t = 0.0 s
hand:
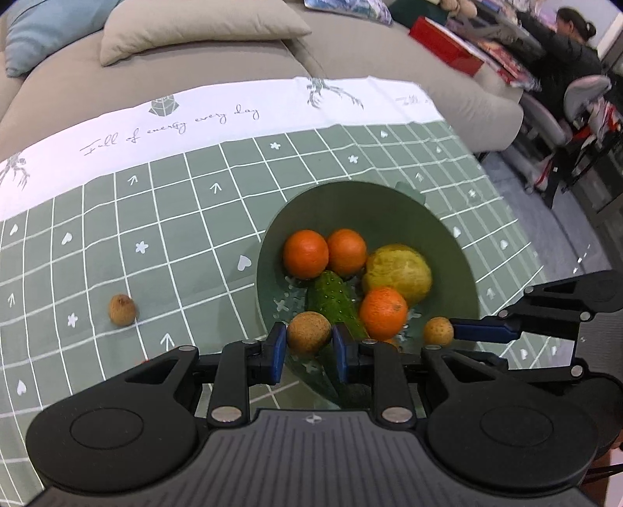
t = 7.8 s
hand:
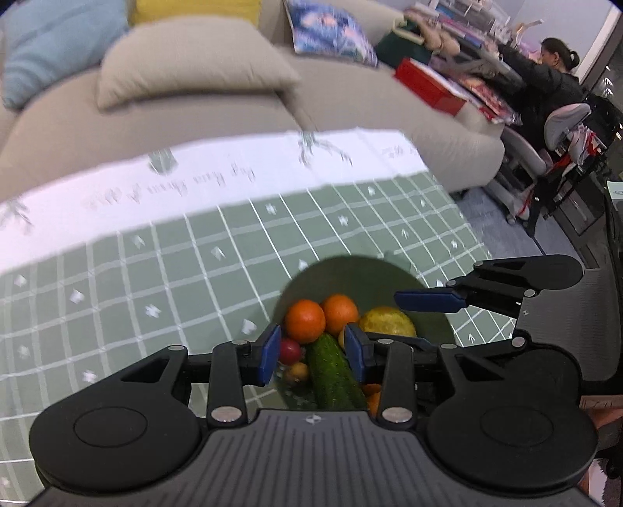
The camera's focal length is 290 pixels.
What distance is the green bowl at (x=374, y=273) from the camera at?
approximately 304 millimetres
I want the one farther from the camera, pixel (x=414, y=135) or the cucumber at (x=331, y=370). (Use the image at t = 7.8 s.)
pixel (x=414, y=135)
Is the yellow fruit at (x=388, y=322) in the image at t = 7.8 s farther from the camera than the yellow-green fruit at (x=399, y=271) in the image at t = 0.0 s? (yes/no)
yes
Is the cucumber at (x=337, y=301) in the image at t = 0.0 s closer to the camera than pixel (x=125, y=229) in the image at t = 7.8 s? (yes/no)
yes
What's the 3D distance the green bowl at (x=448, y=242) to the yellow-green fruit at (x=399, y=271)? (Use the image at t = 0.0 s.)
approximately 60 millimetres
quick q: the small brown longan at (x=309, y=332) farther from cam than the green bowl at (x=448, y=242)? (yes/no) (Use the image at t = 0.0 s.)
no
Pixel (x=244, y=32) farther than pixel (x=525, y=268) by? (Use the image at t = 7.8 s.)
approximately 409 millimetres
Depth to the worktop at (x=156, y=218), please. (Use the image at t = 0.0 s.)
approximately 271 millimetres
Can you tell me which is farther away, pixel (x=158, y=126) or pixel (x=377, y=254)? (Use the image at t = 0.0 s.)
pixel (x=158, y=126)
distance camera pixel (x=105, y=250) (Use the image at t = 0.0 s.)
approximately 242 millimetres
